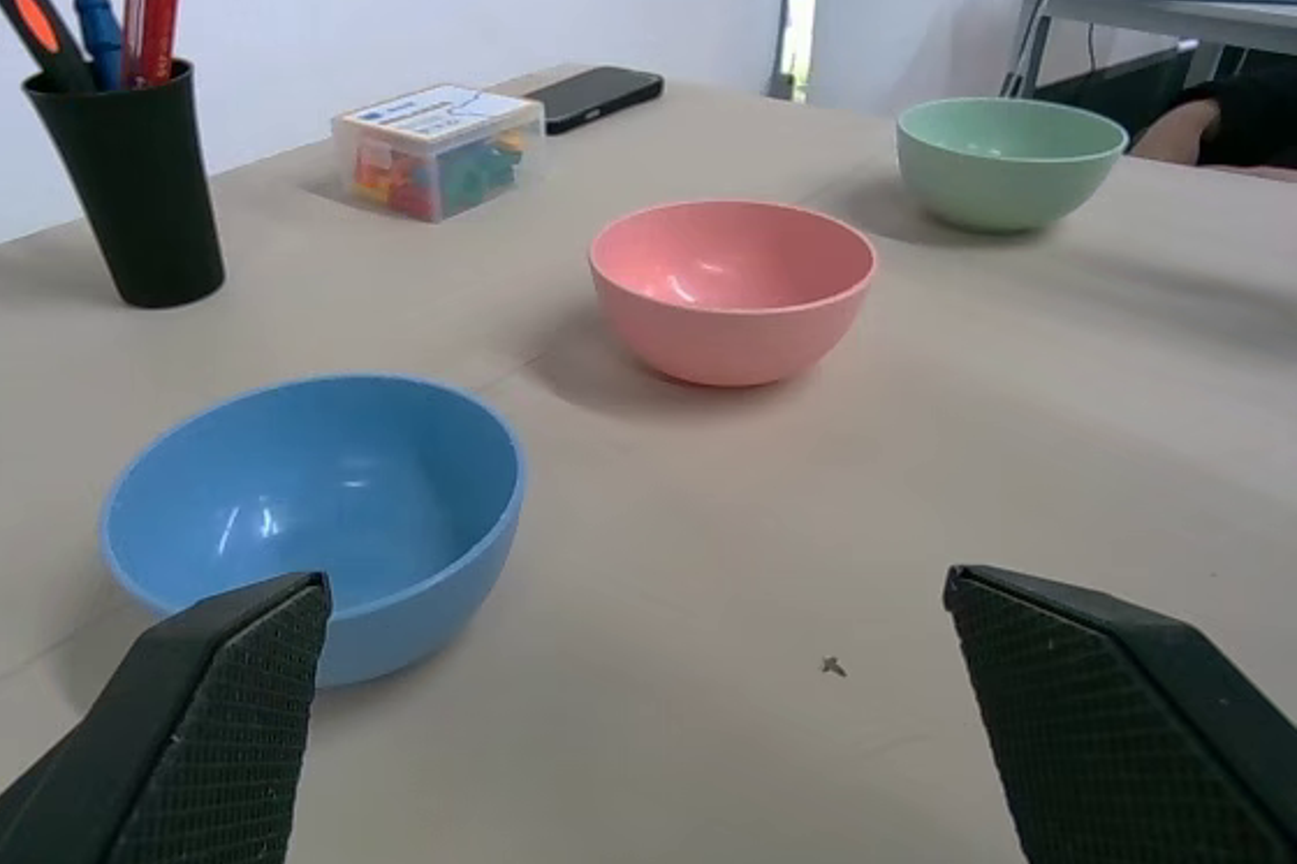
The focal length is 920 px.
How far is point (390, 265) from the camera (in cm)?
57.2
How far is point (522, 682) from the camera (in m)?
0.299
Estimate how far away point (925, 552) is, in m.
0.341
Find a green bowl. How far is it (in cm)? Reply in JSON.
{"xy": [990, 163], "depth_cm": 50.6}
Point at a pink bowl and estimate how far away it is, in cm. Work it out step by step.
Position in the image: (723, 313)
Edge pixels: (598, 294), (862, 294)
Size in pixels = 862 − 598 = 264 px
Real size ≈ 11.2 cm
Distance = focal length × real size ÷ size in pixels = 920 × 11.2 ÷ 264 = 39.0 cm
